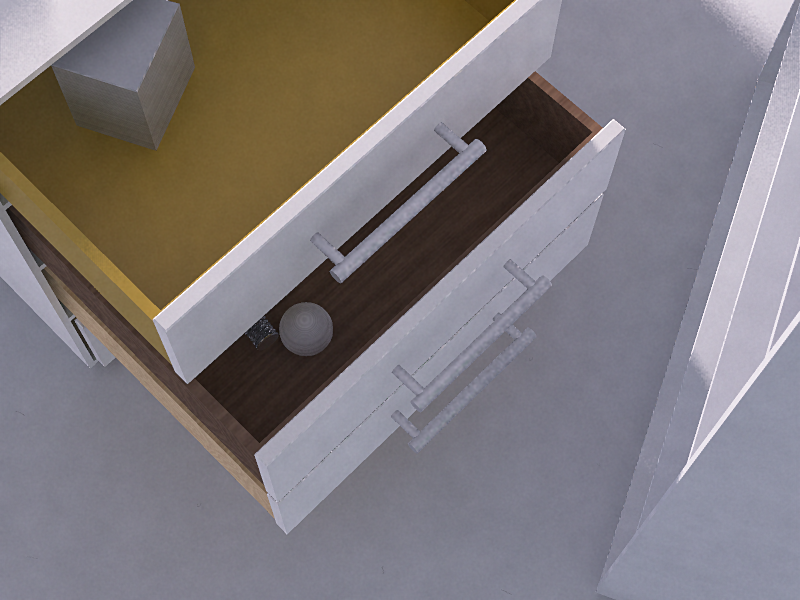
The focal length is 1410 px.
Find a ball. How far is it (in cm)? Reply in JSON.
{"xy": [306, 329], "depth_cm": 102.2}
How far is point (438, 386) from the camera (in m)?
0.99
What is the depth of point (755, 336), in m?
0.88
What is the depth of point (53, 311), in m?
1.17
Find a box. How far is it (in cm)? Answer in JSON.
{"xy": [129, 73], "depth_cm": 92.5}
